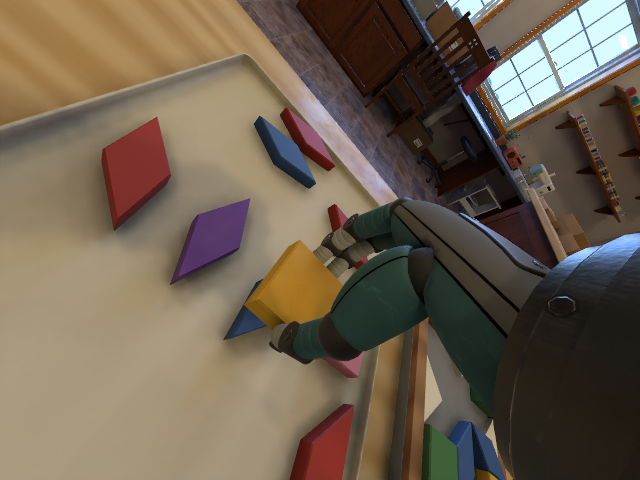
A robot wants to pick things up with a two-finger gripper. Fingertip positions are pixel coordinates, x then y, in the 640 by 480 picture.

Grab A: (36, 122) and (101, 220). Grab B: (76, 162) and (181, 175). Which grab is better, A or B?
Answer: B

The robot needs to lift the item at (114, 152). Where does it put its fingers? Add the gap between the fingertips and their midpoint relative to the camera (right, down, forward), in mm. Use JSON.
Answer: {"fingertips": [[77, 165], [181, 175]], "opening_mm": 59, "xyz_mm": [-130, -48, 175]}

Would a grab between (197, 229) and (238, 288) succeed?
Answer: No

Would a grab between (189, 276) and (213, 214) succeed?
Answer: No

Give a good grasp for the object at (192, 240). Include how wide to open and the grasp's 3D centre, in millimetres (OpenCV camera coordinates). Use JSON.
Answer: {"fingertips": [[191, 206], [232, 270]], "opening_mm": 58, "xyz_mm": [-84, -1, 195]}

